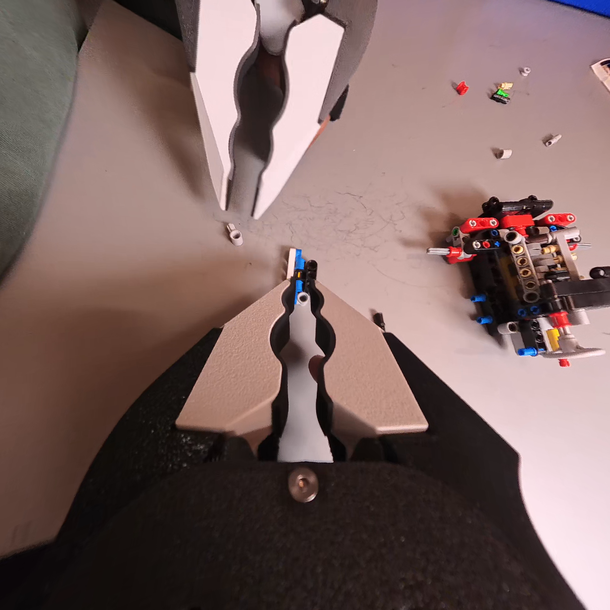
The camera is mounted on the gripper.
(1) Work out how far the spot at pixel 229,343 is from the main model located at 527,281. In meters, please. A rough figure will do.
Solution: Close to 0.18 m.
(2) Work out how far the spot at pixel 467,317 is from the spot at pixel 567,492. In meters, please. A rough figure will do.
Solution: Close to 0.12 m.
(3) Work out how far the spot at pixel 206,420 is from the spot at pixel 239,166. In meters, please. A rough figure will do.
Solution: Close to 0.19 m.
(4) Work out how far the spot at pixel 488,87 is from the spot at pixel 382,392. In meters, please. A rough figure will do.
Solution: Close to 0.34 m.
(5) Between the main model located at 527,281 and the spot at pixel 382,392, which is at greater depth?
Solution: The main model located at 527,281, by depth.
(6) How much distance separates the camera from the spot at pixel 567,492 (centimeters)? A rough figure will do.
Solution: It's 16 cm away.
